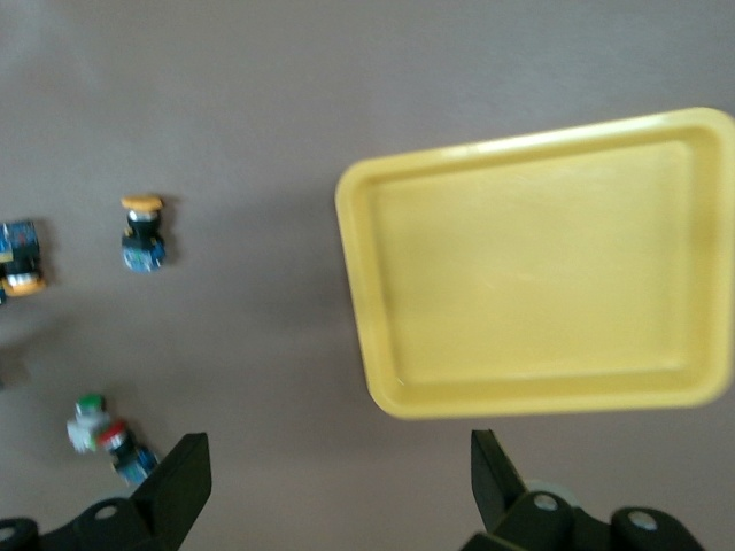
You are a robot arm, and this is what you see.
In the gripper's frame, the yellow cap at (141,203) sits relative to its pointing line, up or down, at 10.1 centimetres up.
Expressed in the hand's own frame, the displacement to the yellow tray at (540,272) is 17.6 centimetres right, 3.4 centimetres up and 26.4 centimetres forward.
With respect to the gripper tips, the lateral displacement of the yellow cap at (141,203) is 22.1 centimetres left.
